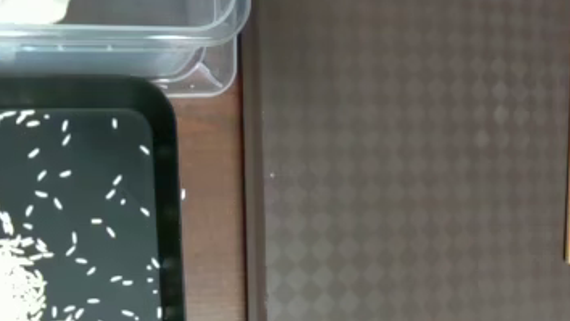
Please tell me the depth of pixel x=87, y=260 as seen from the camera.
Around 28.9 centimetres.

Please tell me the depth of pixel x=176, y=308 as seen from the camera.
Around 29.5 centimetres.

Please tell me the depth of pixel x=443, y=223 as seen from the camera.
Around 36.1 centimetres.

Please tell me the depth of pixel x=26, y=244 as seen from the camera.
Around 28.0 centimetres.

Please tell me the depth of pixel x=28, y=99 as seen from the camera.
Around 28.5 centimetres.

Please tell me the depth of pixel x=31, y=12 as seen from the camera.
Around 26.8 centimetres.

